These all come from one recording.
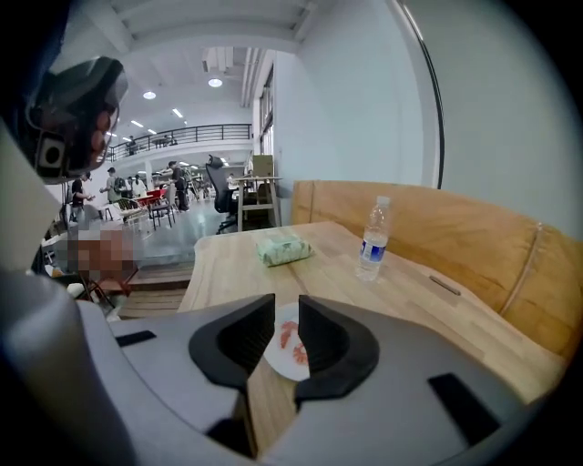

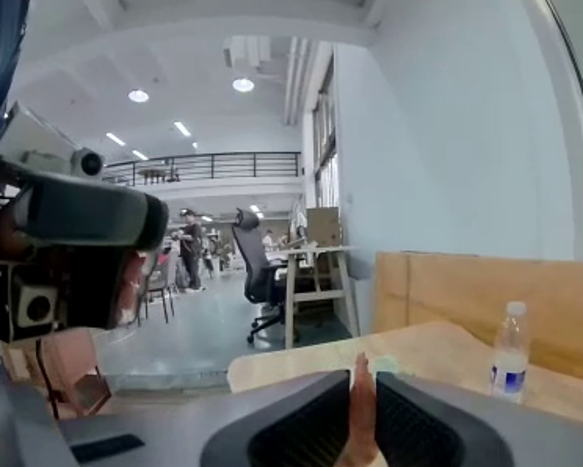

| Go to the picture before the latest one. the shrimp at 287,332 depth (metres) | 0.22 |
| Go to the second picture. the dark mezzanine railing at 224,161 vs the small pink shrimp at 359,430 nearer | small pink shrimp |
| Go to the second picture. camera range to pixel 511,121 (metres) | 0.49 |
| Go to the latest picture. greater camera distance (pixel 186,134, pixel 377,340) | pixel 186,134 |
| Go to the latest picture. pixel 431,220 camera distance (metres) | 0.94 |
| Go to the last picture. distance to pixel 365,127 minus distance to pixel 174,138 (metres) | -4.57 |
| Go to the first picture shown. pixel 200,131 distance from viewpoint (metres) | 4.36 |
